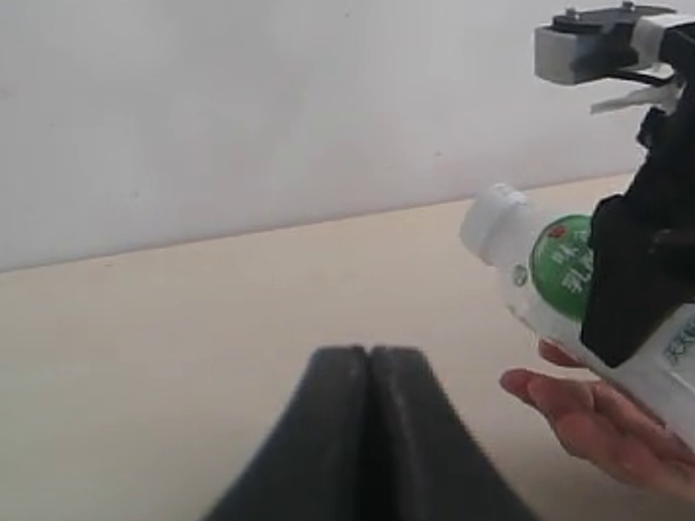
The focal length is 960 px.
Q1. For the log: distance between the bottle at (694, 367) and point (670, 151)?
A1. Estimated: 0.085 m.

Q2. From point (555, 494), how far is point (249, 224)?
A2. approx 0.338 m

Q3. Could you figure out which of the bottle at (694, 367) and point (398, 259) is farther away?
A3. Point (398, 259), by depth.

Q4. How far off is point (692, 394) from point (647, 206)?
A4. I'd say 0.075 m.

